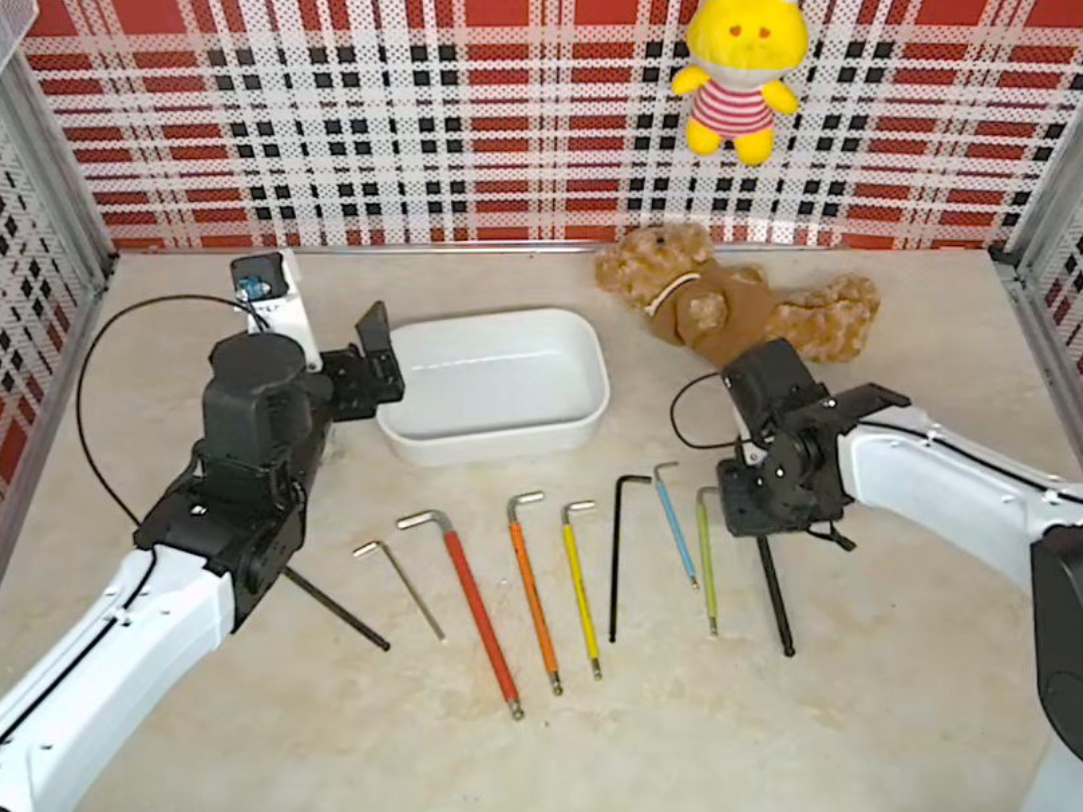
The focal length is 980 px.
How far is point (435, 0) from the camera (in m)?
1.016
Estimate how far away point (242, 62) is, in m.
1.074
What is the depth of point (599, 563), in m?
0.969
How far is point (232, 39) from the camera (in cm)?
105.3
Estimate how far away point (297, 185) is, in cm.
122.6
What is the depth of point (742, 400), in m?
0.798
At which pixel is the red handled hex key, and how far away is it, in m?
(462, 569), 0.959 m
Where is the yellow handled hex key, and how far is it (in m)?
(578, 575), 0.959 m
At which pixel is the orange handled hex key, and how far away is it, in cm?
(533, 591), 94.4 cm
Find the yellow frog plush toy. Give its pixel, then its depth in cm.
(746, 31), 93.0 cm
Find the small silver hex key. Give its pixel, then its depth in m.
(374, 543), 0.977 m
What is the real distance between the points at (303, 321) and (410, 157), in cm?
53.3
